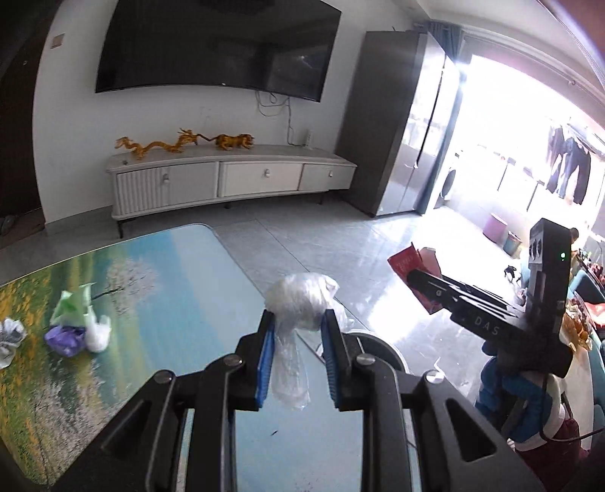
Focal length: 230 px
viewer distance to the red carton at pixel <407, 262> - 21.1 cm.
depth reading for the bench at pixel <181, 273> - 33.7 cm.
point <312, 317> depth - 11.6 cm.
camera range to point <304, 210> - 173.8 cm.
